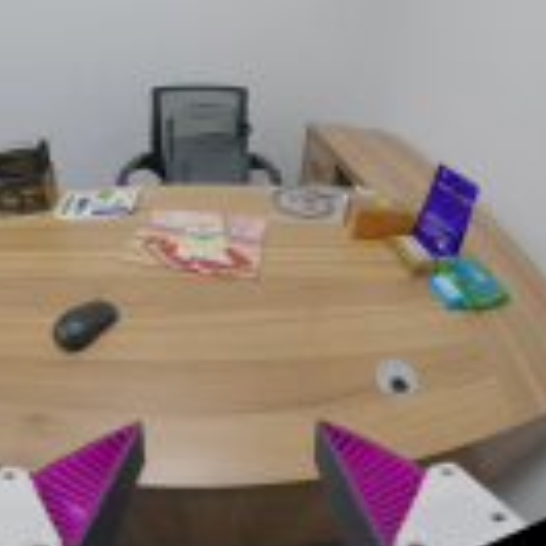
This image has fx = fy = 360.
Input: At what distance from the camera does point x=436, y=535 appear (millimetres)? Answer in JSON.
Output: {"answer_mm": 66}
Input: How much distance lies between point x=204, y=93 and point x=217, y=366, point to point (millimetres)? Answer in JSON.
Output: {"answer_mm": 1343}
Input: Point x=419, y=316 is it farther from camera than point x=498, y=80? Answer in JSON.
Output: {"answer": false}
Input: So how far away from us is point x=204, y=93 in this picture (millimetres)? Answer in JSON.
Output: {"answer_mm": 1433}
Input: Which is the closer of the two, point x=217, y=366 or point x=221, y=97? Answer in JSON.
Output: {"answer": "point x=217, y=366"}
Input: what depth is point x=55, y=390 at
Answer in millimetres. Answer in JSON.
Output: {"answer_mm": 393}
